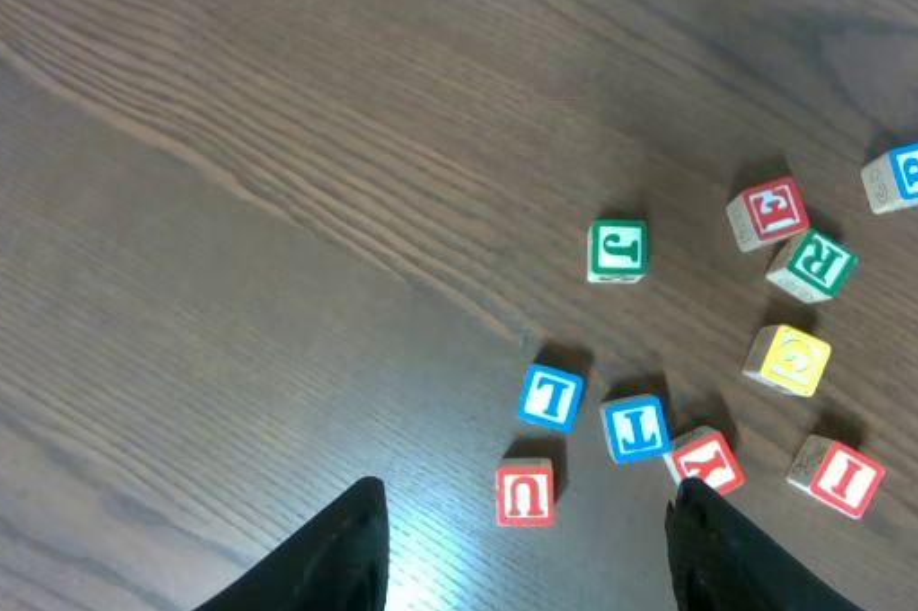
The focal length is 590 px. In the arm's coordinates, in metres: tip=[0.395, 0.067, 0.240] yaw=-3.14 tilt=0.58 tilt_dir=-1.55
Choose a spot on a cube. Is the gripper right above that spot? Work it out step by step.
Cube: pixel (836, 475)
Spot straight below the gripper: (526, 419)
Gap right in the image ≈ 0.162 m
Gap up in the image ≈ -0.027 m
Image right, in the arm's axes = (cos(yaw), sin(yaw)) = (cos(-3.14), sin(-3.14)) = (-1.000, -0.002)
Image up, in the arm's axes = (-sin(yaw), cos(yaw)) = (0.002, -1.000)
Move = gap right × image right + gap up × image up = 0.162 × (-1.000, -0.002) + (-0.027) × (0.002, -1.000) = (-0.162, 0.027) m
New position = tip + move = (0.395, 0.067) + (-0.162, 0.027) = (0.233, 0.094) m
Length of the move = √((-0.162)² + 0.027²) = 0.164 m
Lined up (within 0.02 m)? 0.164 ≥ 0.02, so no
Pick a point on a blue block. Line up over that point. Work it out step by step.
Blue block: pixel (552, 387)
Spot straight below the gripper: (526, 419)
Gap right in the image ≈ 0.014 m
Gap up in the image ≈ 0.017 m
Image right, in the arm's axes = (cos(yaw), sin(yaw)) = (cos(-3.14), sin(-3.14)) = (-1.000, -0.002)
Image up, in the arm's axes = (-sin(yaw), cos(yaw)) = (0.002, -1.000)
Move = gap right × image right + gap up × image up = 0.014 × (-1.000, -0.002) + 0.017 × (0.002, -1.000) = (-0.014, -0.017) m
New position = tip + move = (0.395, 0.067) + (-0.014, -0.017) = (0.381, 0.050) m
Length of the move = √((-0.014)² + (-0.017)²) = 0.022 m
Lined up before the move (within 0.02 m)? 0.022 ≥ 0.02, so no
